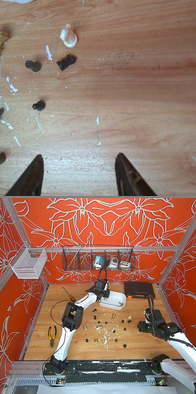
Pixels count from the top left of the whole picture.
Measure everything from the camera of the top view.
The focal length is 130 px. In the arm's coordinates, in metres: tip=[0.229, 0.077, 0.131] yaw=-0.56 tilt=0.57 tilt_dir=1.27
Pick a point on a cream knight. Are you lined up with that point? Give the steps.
Cream knight: at (68, 36)
Where the gripper would land: (93, 127)
Gap right in the picture ≈ -0.035 m
Gap up in the picture ≈ 0.134 m
Picture right, in the arm's axes = (cos(yaw), sin(yaw)) = (cos(-0.56), sin(-0.56)) = (0.847, -0.531)
Picture up, in the arm's axes = (-sin(yaw), cos(yaw)) = (0.531, 0.847)
Move = gap right · picture right + gap up · picture up = -0.035 · (0.847, -0.531) + 0.134 · (0.531, 0.847) = (0.042, 0.132) m
Target = tip + move = (0.229, 0.077) + (0.042, 0.132) = (0.271, 0.209) m
Length of the move = √(0.042² + 0.132²) = 0.139 m
Lined up (within 0.02 m)? 0.139 ≥ 0.02, so no
